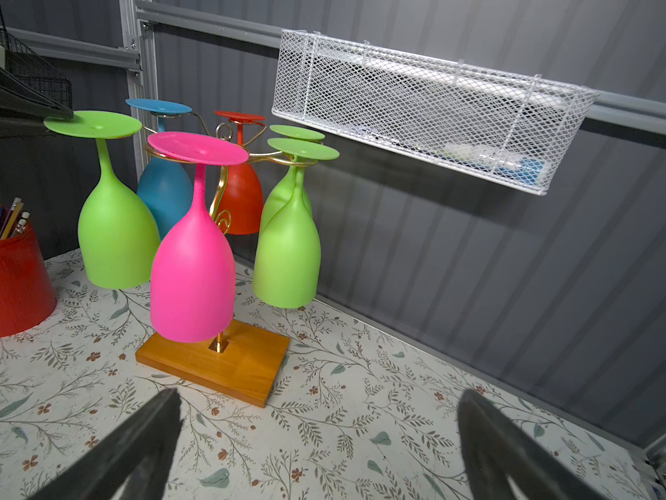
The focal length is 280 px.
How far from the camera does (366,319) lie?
0.638 meters

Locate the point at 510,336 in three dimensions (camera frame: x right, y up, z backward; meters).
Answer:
(0.335, -0.153, -0.554)

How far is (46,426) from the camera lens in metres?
0.333

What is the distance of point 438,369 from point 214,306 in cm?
45.9

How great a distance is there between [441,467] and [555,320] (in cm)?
31.1

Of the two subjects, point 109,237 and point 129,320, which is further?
point 129,320

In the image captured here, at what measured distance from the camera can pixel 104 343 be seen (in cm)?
43.8

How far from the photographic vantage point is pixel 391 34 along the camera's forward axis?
1.455 feet

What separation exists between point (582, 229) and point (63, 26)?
3.129 ft

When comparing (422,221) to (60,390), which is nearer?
(60,390)

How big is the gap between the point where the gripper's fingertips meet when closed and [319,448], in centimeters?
35.8

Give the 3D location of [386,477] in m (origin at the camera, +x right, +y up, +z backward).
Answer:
(0.070, -0.281, -0.380)

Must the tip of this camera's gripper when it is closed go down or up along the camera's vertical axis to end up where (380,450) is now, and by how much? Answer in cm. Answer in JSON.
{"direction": "down", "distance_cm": 21.7}

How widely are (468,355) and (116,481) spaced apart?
652mm

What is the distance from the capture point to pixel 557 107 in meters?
0.311

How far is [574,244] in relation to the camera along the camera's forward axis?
0.461 meters

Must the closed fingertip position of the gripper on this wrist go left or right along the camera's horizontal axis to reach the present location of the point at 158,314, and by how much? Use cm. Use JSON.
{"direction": "left", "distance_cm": 15.3}

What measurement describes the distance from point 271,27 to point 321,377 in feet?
1.905

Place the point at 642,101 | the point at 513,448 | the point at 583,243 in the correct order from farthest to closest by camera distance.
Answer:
the point at 583,243 > the point at 642,101 > the point at 513,448

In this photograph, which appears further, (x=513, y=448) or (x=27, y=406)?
(x=27, y=406)

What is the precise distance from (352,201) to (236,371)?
35.8 centimetres

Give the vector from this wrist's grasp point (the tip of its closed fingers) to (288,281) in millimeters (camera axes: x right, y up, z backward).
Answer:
(-44, 17, -207)

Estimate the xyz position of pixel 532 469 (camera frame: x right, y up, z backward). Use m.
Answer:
(0.046, -0.047, -0.068)

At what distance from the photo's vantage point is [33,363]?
38.6 cm

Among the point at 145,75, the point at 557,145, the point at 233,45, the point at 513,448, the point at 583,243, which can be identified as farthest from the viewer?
the point at 145,75

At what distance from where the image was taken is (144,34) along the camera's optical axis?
59.1 cm

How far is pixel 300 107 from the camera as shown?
409 millimetres
